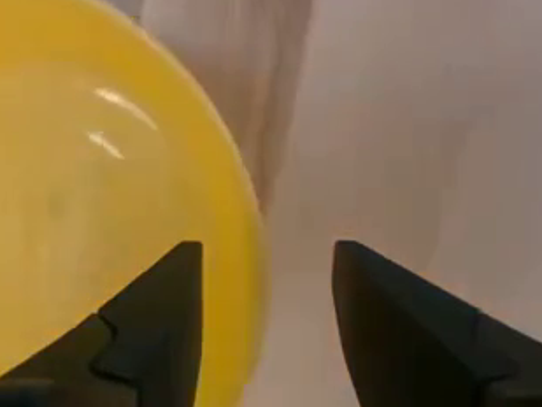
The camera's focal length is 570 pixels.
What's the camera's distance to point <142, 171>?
approximately 5.9 in
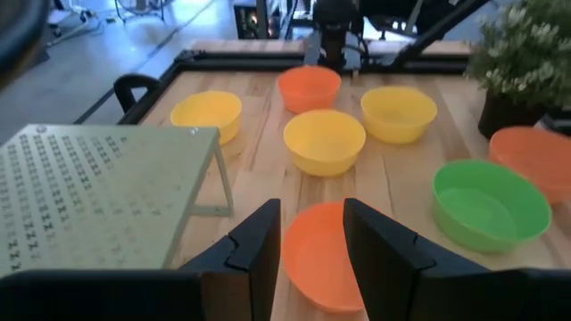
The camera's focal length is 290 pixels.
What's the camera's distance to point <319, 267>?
approximately 12.7 in
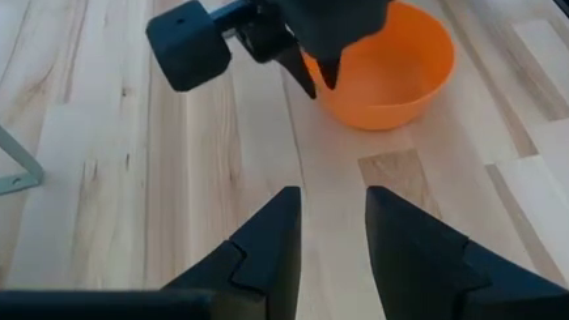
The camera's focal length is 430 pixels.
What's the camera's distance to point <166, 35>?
approximately 9.6 in
